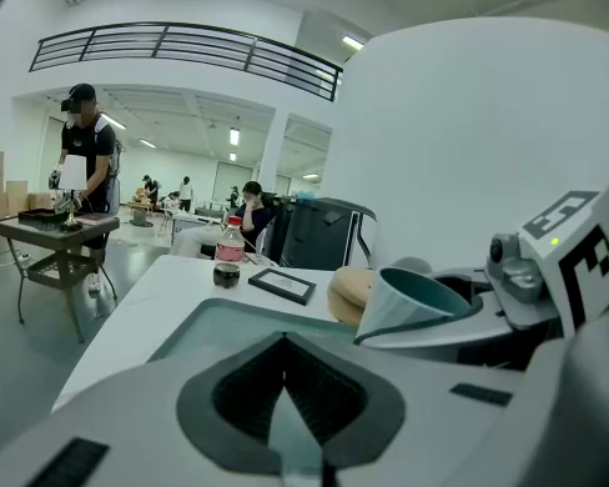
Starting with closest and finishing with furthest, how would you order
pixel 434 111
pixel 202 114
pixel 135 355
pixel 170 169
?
pixel 135 355 → pixel 434 111 → pixel 202 114 → pixel 170 169

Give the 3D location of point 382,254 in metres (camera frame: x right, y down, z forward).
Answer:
(0.695, 0.095, 1.640)

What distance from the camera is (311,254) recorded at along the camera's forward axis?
1374 mm

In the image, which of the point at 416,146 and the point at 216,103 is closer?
the point at 416,146

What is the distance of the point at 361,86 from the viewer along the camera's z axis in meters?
2.088

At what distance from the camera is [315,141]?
12.022ft

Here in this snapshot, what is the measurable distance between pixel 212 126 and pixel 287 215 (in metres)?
3.097

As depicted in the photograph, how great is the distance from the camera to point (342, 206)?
1.360 m

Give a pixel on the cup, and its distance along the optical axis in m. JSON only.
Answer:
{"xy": [411, 301], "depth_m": 0.108}

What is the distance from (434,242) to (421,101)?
1.259m

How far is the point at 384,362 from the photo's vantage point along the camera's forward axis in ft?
0.227

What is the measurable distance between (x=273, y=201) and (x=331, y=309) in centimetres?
168.5

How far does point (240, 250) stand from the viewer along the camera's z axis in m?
0.377

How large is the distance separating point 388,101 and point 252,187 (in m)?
1.723

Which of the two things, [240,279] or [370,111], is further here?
[370,111]

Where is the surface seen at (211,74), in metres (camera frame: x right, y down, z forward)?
(-1.250, -2.432, 1.920)

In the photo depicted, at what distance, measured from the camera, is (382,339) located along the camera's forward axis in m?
0.108

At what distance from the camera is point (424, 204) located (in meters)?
1.329
